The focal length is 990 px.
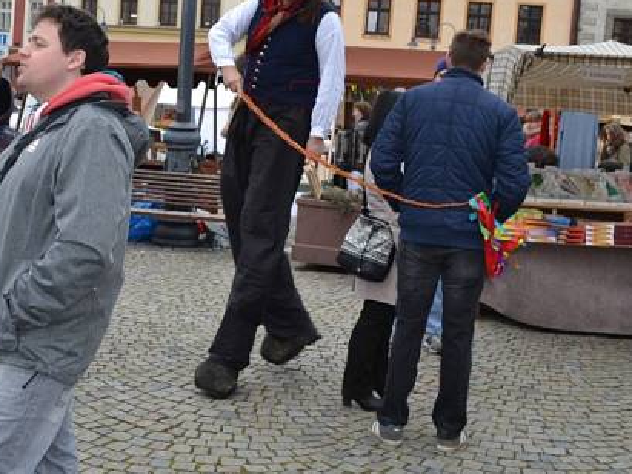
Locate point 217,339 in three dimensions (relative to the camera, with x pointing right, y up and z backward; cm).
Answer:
(-52, -54, -523)

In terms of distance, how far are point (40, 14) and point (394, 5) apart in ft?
111

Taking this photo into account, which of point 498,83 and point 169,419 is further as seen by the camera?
point 498,83

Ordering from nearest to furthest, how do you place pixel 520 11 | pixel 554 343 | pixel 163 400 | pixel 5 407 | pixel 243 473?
pixel 5 407 → pixel 243 473 → pixel 163 400 → pixel 554 343 → pixel 520 11

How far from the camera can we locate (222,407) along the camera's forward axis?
503cm

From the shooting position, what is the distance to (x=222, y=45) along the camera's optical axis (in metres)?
5.07

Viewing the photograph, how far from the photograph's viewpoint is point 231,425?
4.76m

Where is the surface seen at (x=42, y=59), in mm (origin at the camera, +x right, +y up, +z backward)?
(-734, 476, -2578)

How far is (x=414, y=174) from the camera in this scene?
4707 millimetres

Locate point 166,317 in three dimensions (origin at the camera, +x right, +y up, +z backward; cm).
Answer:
(-105, -57, -695)

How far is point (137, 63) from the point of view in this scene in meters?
15.2

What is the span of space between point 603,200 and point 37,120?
628cm

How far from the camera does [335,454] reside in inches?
179

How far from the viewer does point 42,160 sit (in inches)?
96.9

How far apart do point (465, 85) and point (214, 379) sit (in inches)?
76.3

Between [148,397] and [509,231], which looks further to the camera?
[509,231]

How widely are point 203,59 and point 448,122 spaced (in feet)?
34.4

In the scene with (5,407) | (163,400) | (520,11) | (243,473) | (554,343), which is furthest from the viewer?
(520,11)

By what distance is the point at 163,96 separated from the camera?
25.2 metres

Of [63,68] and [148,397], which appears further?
[148,397]

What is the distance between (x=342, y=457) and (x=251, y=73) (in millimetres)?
1995

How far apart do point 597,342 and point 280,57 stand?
3701mm

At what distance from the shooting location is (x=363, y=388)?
5.17 metres
